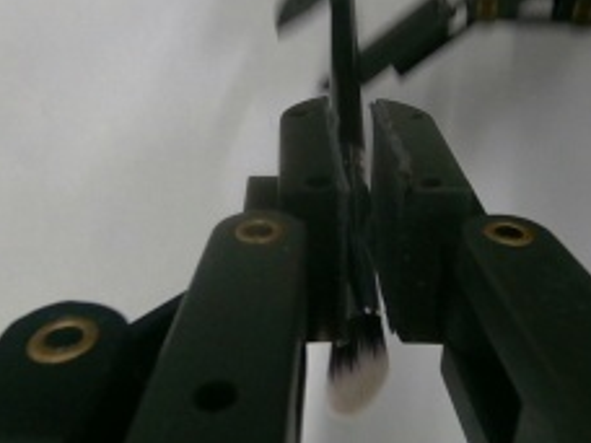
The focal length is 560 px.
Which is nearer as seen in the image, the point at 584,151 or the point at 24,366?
the point at 24,366

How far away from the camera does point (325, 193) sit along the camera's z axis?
8.7 cm

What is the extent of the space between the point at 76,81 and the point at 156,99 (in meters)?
0.028

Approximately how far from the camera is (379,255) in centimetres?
10.0

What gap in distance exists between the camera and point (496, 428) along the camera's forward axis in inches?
2.88

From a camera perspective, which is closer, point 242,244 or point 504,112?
point 242,244

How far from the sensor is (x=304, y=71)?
201mm

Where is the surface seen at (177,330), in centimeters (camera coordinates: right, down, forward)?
(-1.3, 1.2, 6.3)

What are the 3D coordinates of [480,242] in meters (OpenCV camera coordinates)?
(0.026, 0.003, 0.077)

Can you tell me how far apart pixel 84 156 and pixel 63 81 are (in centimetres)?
2.9

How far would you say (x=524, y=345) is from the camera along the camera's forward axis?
6.0cm

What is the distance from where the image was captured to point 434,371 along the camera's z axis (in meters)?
0.170

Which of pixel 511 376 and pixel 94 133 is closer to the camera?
pixel 511 376

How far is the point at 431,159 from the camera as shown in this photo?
9.3 centimetres

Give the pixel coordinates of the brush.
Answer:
[351, 203]

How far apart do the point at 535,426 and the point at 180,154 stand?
14.9 cm

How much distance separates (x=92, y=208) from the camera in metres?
0.178

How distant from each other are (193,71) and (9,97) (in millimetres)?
60
